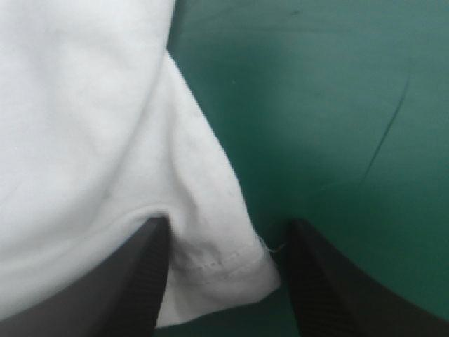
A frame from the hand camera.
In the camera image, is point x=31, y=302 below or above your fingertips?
Point x=31, y=302 appears below the fingertips in the camera image.
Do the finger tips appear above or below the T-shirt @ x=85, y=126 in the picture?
The finger tips appear below the T-shirt @ x=85, y=126 in the picture.
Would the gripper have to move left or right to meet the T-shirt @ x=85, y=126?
From the hand's current position, the T-shirt @ x=85, y=126 is to the left.
